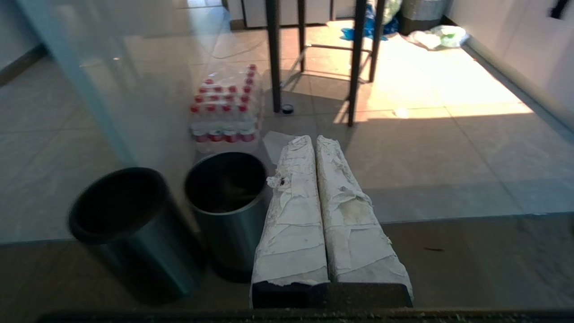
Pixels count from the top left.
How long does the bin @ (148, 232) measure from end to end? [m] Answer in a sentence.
At full length, the bin @ (148, 232) measures close to 0.361 meters.
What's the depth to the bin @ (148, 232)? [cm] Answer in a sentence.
The bin @ (148, 232) sits 60.0 centimeters from the camera.
